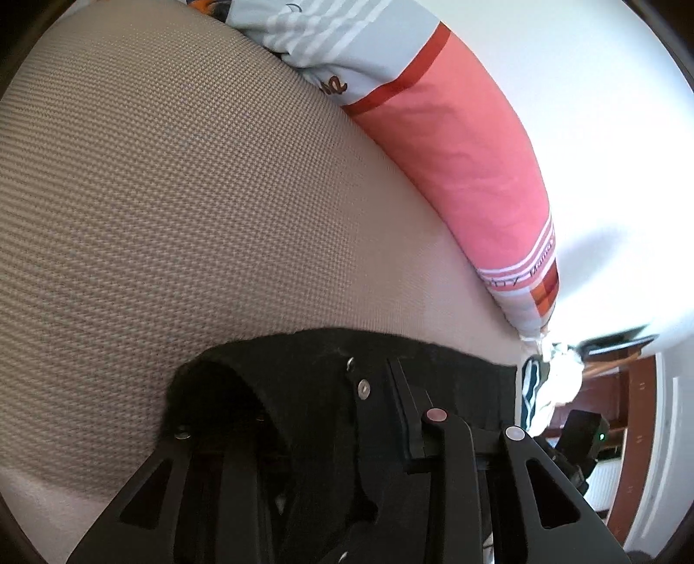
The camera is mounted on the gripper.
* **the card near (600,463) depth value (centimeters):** No card in view.
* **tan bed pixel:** (173,195)
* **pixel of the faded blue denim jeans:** Not in this picture.
